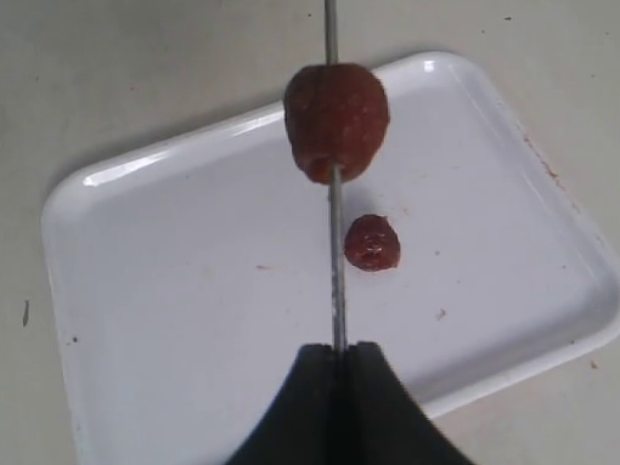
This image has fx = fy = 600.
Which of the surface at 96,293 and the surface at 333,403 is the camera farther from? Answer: The surface at 96,293.
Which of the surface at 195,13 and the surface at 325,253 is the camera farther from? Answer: The surface at 195,13.
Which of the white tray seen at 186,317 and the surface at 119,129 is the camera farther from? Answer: The surface at 119,129.
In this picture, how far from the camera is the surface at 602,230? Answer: Approximately 301 mm.
